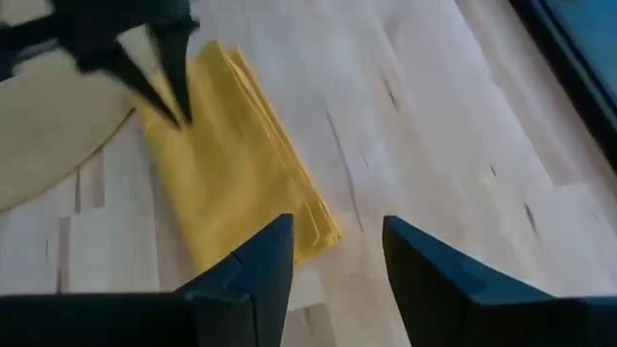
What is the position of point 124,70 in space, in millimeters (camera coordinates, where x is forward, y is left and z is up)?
(193, 112, 63)

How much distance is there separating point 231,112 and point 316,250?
0.15m

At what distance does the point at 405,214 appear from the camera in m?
0.28

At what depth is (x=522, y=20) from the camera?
33.7cm

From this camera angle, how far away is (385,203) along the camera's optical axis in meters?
0.28

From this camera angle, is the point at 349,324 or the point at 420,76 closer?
the point at 349,324

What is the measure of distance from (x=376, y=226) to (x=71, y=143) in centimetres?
30.1

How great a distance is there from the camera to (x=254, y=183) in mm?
276

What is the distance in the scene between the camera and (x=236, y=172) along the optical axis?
0.920 feet

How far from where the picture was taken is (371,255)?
0.27 metres

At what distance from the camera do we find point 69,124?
1.038ft

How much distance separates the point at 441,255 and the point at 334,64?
289 millimetres

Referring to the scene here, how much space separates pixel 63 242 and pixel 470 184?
0.36m

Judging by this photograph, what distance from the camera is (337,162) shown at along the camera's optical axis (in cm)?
29.4

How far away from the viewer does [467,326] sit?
5.9 cm

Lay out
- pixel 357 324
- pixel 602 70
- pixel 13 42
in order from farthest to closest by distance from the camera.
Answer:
pixel 602 70, pixel 357 324, pixel 13 42

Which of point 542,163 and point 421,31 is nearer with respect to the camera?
point 542,163

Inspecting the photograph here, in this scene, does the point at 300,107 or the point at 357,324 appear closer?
the point at 357,324

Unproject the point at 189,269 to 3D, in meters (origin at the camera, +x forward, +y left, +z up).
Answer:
(0.258, 0.097, -0.078)

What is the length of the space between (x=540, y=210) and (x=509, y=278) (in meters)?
0.26

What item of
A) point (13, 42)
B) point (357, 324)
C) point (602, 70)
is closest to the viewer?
point (13, 42)

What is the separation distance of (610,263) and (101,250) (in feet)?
1.38

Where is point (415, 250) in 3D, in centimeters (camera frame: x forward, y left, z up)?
(7.9, -2.7, -1.9)
